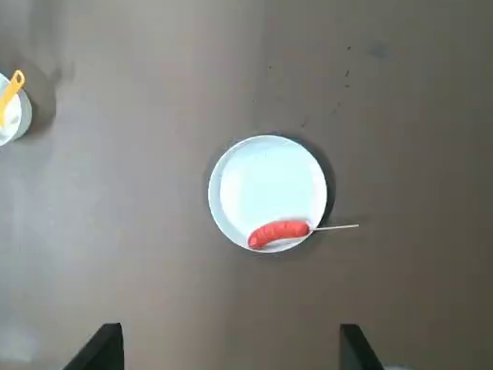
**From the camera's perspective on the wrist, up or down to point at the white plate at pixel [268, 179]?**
Up

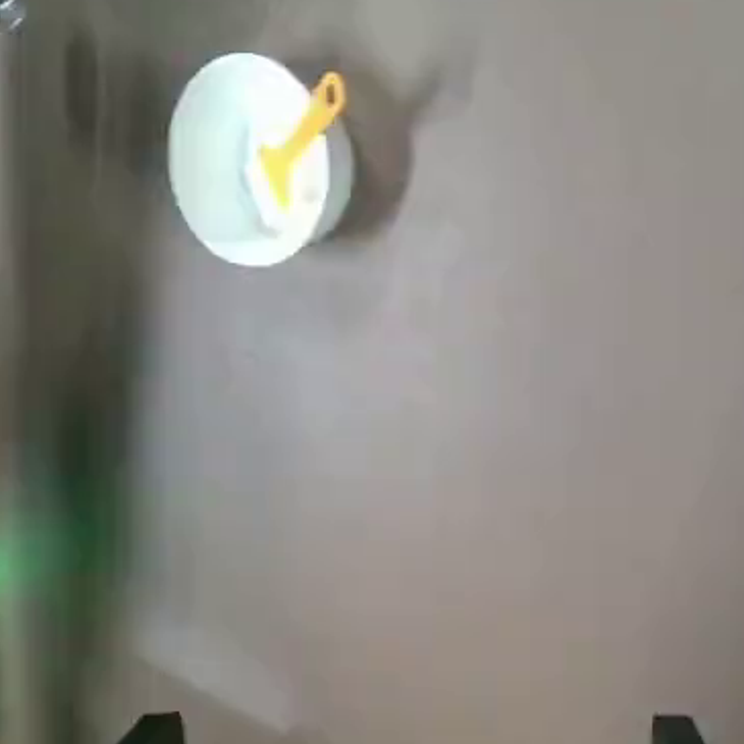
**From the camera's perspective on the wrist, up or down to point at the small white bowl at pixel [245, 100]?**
Up

